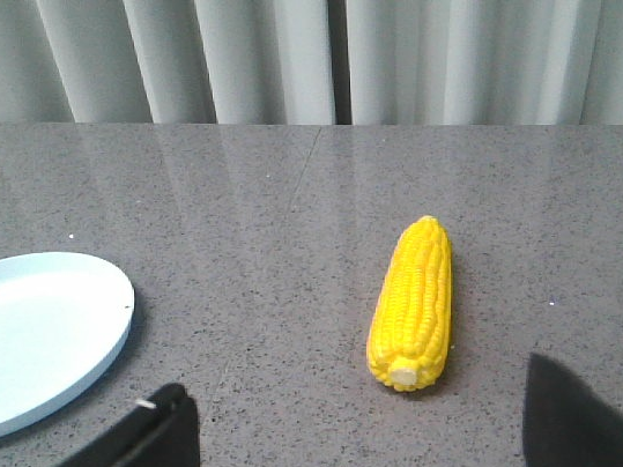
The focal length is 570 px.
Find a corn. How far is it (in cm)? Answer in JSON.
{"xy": [409, 330], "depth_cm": 34.6}
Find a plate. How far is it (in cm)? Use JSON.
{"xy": [60, 306], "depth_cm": 44.3}
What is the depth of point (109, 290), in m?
0.440
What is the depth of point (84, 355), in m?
0.398
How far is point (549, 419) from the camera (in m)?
0.104
